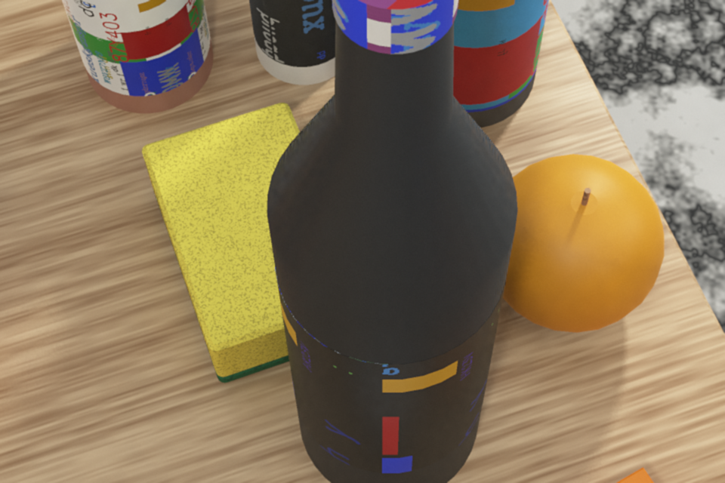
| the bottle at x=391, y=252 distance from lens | 37.7 cm. |
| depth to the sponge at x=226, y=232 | 57.3 cm. |
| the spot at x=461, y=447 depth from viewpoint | 53.3 cm. |
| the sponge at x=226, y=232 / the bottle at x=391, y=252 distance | 20.7 cm. |
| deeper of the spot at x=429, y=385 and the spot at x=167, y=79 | The spot at x=167, y=79. |
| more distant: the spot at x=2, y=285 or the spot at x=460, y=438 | The spot at x=2, y=285. |
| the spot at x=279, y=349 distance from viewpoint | 57.2 cm. |
